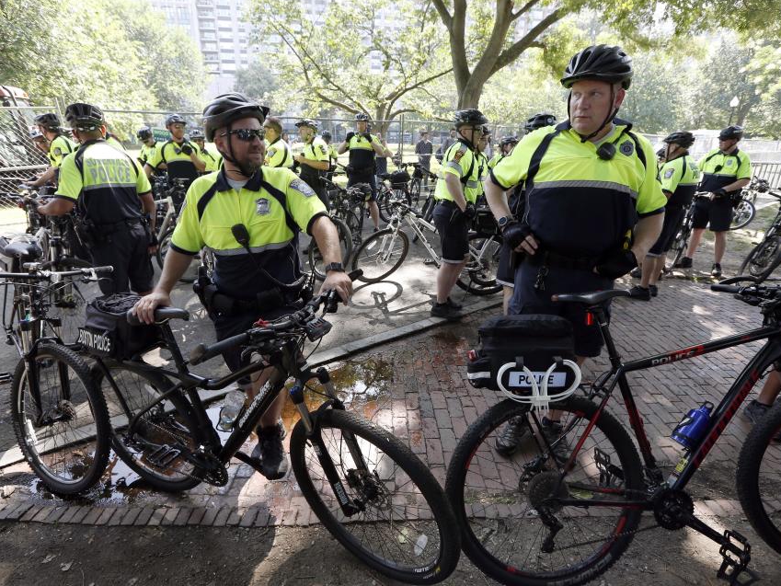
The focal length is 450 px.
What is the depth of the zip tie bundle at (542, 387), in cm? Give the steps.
Opposite edges: (496, 384), (581, 378)
True size ≈ 37.5 cm
Size in pixels = √((581 − 496)² + (384 − 378)²) = 85 px
Depth = focal length × true size ÷ size in pixels = 450 × 37.5 ÷ 85 = 198.5 cm
